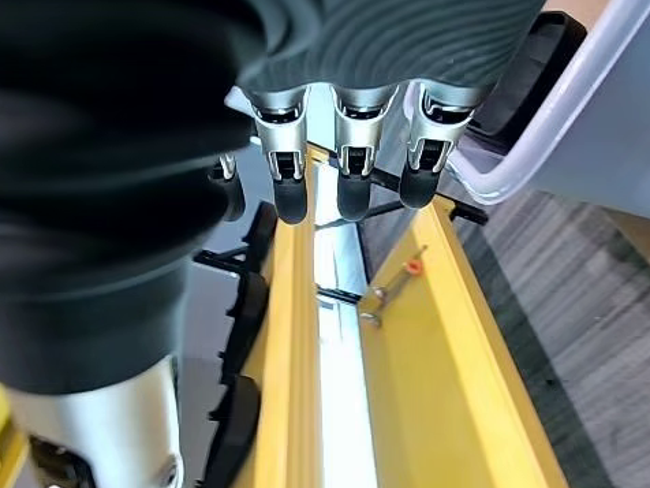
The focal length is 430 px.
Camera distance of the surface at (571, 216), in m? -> ~0.810 m.
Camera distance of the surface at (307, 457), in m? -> ~0.401 m.
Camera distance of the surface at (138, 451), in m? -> ~0.067 m.
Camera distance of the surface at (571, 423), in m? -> ~0.698 m.
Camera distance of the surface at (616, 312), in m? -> ~0.672 m.
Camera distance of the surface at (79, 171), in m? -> ~0.050 m.
